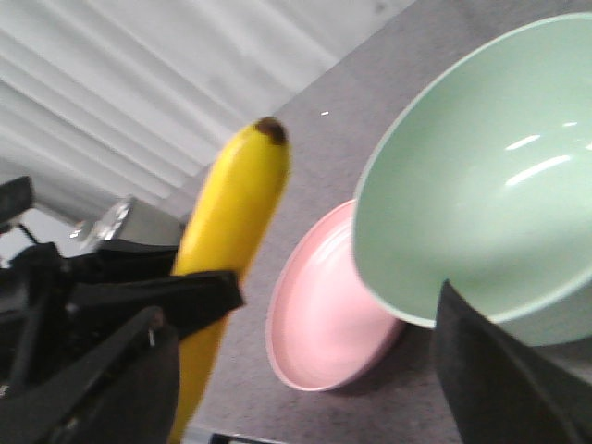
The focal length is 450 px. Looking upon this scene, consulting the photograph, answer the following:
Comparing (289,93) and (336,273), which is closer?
(336,273)

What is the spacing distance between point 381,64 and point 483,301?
1.565 feet

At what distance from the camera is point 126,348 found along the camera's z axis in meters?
0.091

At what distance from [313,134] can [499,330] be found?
0.670 m

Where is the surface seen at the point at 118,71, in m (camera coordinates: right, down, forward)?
(-0.382, -0.306, 1.006)

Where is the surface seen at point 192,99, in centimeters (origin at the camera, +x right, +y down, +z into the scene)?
(-22.4, -25.0, 101.9)

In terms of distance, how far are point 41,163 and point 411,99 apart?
131.6cm

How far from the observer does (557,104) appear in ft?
0.993

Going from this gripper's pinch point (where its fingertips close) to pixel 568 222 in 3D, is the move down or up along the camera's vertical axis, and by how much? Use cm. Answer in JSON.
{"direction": "up", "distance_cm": 2.5}

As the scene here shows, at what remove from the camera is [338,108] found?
0.721 meters

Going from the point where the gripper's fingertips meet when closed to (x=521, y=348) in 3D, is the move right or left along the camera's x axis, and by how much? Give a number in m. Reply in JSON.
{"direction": "right", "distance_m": 0.040}

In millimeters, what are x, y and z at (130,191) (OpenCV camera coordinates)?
(-528, -64, 1489)

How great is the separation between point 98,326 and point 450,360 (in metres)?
0.141

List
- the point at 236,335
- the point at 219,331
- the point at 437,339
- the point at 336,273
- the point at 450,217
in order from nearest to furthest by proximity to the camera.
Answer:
the point at 437,339 → the point at 219,331 → the point at 450,217 → the point at 336,273 → the point at 236,335

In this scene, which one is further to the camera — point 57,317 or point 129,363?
point 57,317

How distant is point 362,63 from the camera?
0.737m

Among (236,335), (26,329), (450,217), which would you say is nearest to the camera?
(26,329)

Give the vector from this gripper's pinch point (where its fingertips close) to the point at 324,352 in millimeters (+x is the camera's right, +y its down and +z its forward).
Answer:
(26, 100, 309)

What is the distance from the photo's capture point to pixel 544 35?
0.911 ft

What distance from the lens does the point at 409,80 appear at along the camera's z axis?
0.584m

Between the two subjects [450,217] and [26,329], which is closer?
[26,329]

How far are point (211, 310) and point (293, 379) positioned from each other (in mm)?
226

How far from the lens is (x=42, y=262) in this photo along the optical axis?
226mm

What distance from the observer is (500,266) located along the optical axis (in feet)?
1.026

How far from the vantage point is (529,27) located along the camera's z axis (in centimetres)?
28.1

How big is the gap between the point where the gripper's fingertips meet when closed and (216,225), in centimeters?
11.4

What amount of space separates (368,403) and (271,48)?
67.1cm
